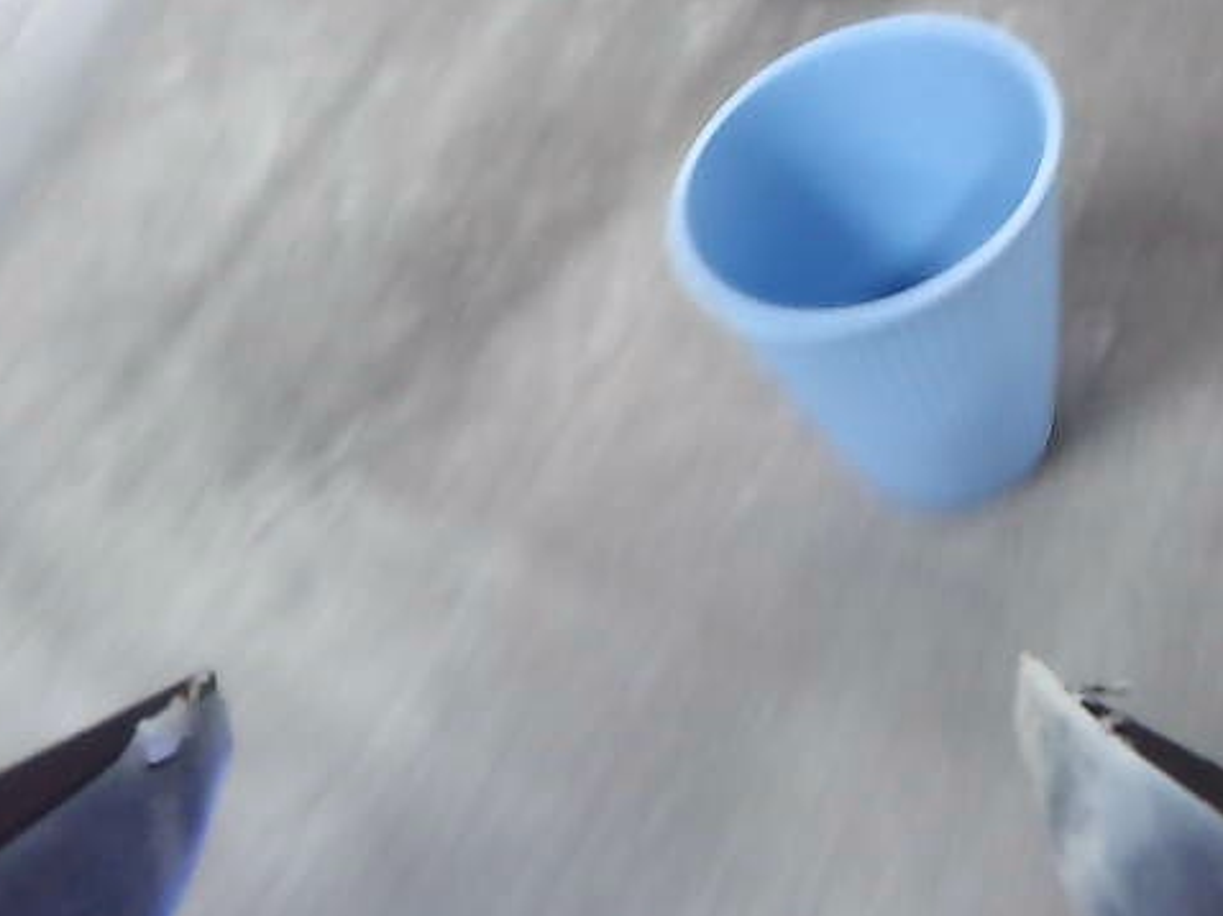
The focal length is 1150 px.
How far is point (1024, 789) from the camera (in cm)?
27.4
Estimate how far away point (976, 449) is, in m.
0.281
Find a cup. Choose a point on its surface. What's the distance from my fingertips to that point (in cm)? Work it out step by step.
Where the fingertips would meet: at (633, 705), depth ≈ 13.4 cm
Cup: at (866, 198), depth ≈ 29.3 cm
Ahead = object depth - fingertip depth = 29.3 - 13.4 = 15.9 cm
Right of the fingertips ≈ 5.9 cm
Down from the fingertips ≈ -9.8 cm
Total distance = √(ahead² + right² + down²) = √(15.9² + 5.9² + (-9.8)²) = 19.6 cm
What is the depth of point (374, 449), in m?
0.420
